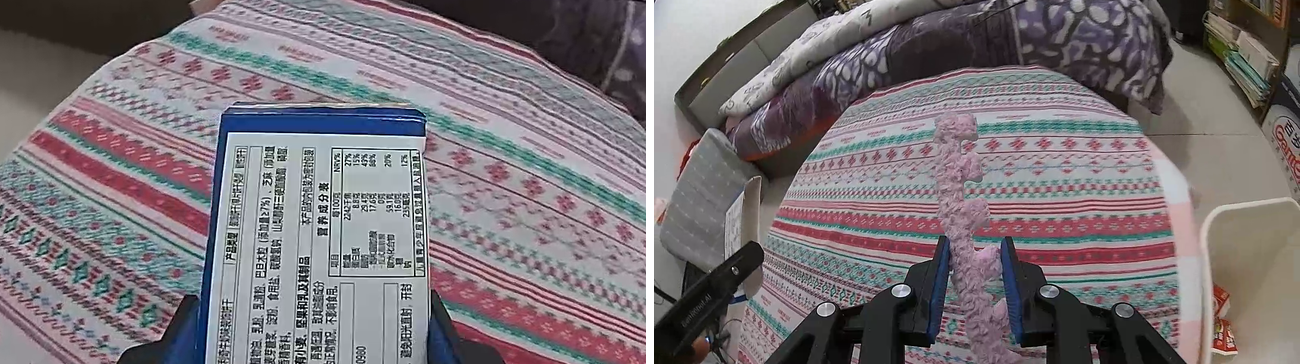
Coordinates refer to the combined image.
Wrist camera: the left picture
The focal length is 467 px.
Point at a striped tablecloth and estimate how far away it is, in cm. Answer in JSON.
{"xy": [509, 234], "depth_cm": 29.2}
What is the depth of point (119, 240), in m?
0.271
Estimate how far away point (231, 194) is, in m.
0.118
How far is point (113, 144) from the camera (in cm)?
32.0
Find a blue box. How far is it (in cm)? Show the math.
Pixel: (315, 271)
Edge pixels: (203, 281), (429, 289)
Apparent size = √((429 − 203)² + (289 − 281)²) = 226 px
Real size ≈ 5.6 cm
Distance from the camera = focal length × real size / apparent size = 467 × 5.6 / 226 = 11.6 cm
